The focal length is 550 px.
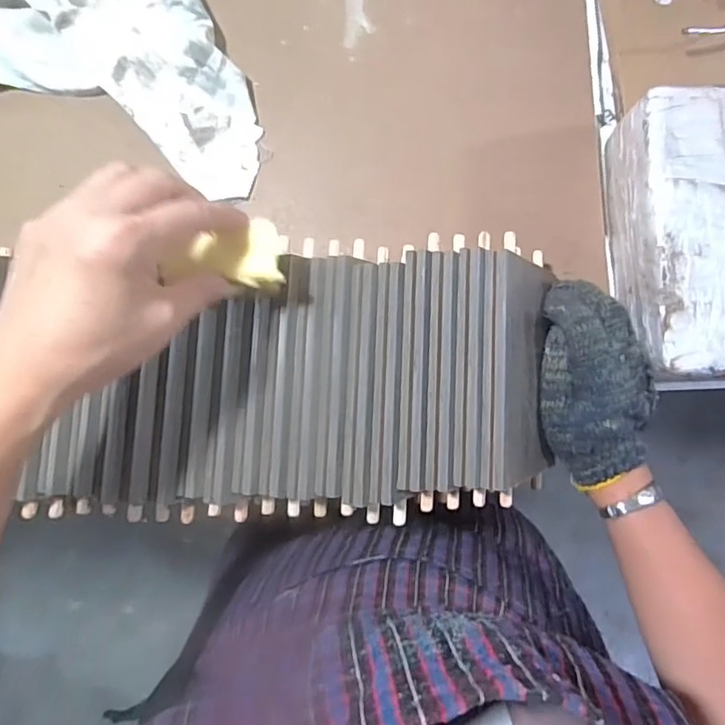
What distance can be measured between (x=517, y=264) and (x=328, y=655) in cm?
25.0

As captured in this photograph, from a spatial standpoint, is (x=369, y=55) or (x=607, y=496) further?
(x=369, y=55)

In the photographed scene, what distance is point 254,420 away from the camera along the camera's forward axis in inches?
14.49

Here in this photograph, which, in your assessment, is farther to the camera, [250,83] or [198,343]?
[250,83]

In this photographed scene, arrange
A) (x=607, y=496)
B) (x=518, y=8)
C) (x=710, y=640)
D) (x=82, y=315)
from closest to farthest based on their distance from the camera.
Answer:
(x=82, y=315) < (x=710, y=640) < (x=607, y=496) < (x=518, y=8)

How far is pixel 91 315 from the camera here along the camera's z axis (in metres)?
0.263

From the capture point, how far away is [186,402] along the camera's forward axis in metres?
0.375

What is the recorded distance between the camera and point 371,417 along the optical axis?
359 millimetres

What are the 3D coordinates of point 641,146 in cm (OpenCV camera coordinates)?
(20.2, -15.6, 36.3)

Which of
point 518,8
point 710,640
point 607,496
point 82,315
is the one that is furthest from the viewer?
point 518,8

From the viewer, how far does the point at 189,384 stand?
373 mm

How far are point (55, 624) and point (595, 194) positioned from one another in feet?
5.160

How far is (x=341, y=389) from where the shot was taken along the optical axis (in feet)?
1.185

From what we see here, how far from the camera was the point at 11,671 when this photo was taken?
1.465 metres

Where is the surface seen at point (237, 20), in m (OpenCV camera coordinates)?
(-0.109, -0.305, 0.475)

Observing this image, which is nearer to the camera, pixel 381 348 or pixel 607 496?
pixel 381 348

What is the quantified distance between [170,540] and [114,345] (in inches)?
52.26

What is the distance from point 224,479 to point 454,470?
14.5cm

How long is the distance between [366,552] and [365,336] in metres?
0.161

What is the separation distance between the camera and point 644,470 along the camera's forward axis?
0.398 meters

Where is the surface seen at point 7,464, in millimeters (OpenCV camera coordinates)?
(-157, 44, 276)

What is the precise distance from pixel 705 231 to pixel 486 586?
0.945ft

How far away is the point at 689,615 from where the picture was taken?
1.147 feet
